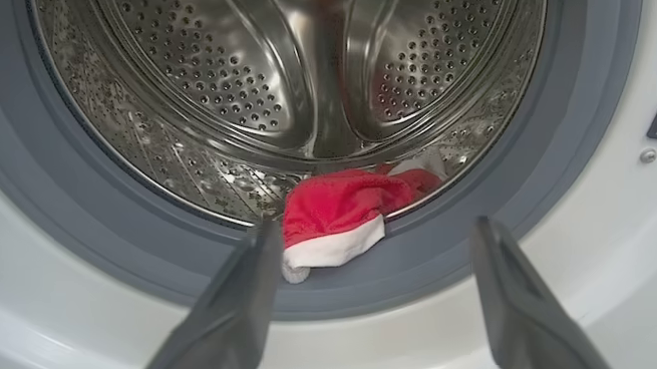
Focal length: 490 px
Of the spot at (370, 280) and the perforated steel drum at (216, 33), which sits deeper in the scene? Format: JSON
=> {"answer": "perforated steel drum at (216, 33)"}
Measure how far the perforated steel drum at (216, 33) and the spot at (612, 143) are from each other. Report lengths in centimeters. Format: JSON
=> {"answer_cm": 44.5}
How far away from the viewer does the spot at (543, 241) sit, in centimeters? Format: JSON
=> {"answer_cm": 29.3}
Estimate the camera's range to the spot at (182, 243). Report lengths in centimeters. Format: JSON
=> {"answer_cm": 32.2}
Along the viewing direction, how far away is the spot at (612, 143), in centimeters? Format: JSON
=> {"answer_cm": 25.4}
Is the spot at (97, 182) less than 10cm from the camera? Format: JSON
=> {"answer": false}
